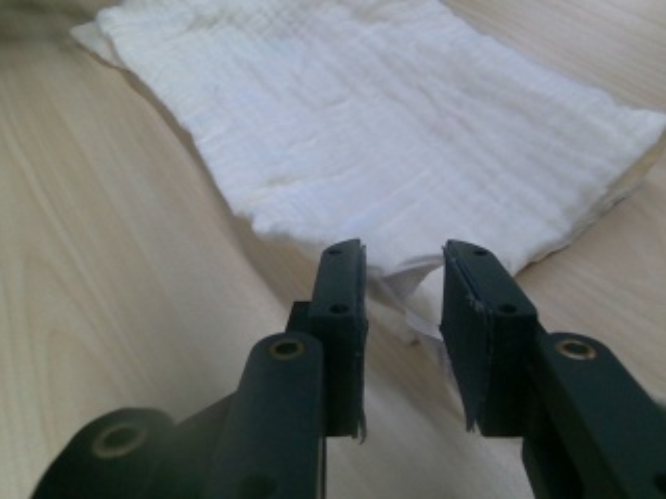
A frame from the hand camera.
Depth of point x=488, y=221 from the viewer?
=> About 5.8 in.
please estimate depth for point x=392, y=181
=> Point x=392, y=181 sits about 6.6 in away.
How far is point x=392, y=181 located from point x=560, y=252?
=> Somewhere around 2.5 in.
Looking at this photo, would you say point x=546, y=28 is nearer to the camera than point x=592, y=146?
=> No.
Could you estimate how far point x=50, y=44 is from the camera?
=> About 11.3 in.
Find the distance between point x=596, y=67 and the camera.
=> That's 7.9 in.
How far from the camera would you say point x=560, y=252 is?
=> It's roughly 5.9 in from the lens.
